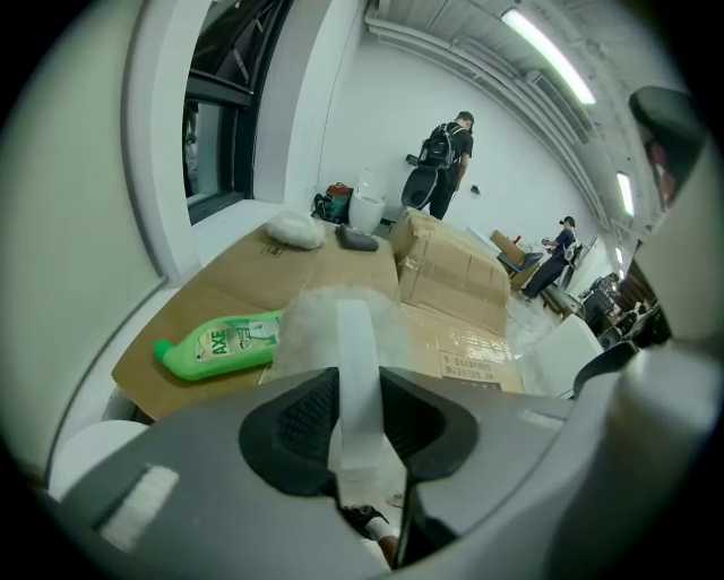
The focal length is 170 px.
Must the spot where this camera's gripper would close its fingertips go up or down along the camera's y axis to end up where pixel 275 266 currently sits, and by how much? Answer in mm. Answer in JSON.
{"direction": "up", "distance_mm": 106}

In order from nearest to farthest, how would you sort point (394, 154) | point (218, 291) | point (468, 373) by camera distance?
1. point (218, 291)
2. point (468, 373)
3. point (394, 154)

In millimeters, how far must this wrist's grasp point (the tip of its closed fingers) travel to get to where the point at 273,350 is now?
184

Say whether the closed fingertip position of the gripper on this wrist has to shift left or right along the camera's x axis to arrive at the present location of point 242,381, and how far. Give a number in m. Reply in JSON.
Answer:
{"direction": "left", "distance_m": 0.178}

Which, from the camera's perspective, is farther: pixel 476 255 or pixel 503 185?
pixel 503 185

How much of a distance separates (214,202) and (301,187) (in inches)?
28.29

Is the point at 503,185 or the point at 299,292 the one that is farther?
the point at 503,185

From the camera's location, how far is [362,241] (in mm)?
567

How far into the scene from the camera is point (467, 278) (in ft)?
1.999

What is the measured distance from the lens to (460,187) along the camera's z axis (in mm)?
2112

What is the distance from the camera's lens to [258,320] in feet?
0.803

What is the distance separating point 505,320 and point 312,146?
1766 millimetres

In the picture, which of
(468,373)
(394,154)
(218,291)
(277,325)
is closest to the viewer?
(277,325)

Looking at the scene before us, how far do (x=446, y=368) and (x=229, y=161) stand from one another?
4.915 ft

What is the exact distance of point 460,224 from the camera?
8.123ft

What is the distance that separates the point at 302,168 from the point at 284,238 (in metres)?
1.061

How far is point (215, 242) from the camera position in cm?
55.6

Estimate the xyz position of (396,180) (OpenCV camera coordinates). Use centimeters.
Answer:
(49.5, -143.6, 204.2)

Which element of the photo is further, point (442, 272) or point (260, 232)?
point (442, 272)

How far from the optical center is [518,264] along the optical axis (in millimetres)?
2050

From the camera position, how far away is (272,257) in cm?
41.0

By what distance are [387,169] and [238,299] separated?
2350 millimetres

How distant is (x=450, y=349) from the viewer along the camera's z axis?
1.574 ft

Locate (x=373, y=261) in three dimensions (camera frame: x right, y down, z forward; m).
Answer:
(0.046, -0.087, 0.543)

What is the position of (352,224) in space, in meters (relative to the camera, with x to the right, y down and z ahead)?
(-0.085, -0.764, 1.992)

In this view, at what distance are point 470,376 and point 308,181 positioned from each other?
5.808 ft

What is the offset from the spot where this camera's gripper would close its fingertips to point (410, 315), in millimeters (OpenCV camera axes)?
(150, 32, 410)
